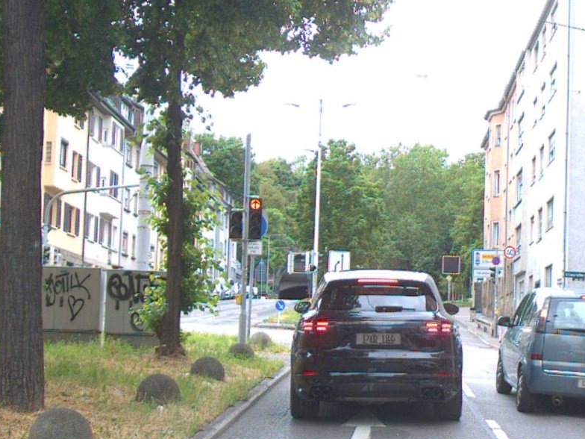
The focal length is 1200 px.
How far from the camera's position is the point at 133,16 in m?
16.7

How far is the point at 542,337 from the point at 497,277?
53.5 meters

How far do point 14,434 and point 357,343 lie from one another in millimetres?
4013

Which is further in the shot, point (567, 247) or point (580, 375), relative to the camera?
point (567, 247)

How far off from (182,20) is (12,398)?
794cm

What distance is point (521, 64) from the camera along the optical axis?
6197 cm

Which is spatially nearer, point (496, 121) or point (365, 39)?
point (365, 39)

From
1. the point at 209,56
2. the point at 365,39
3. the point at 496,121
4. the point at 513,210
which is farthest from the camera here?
the point at 496,121

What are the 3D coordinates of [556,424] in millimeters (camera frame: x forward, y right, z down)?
(13971, 3118, 2313)

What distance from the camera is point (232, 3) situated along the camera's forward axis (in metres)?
13.3

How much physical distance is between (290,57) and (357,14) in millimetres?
1970

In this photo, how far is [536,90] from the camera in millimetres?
56945

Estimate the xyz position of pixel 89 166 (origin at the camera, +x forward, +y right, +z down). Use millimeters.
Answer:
(73739, -11981, -2953)

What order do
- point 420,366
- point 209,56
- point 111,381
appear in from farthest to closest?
point 209,56 > point 111,381 > point 420,366

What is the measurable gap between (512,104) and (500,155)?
5.43 m

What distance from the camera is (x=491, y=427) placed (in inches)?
516

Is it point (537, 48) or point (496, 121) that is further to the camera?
point (496, 121)

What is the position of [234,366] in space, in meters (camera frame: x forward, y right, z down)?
(19.32, -0.92, 2.23)

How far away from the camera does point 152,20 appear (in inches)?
668

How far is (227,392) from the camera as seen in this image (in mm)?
14563

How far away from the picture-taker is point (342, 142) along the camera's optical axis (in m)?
72.8

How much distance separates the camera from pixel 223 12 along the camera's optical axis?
1348 centimetres

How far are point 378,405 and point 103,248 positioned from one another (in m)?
65.5
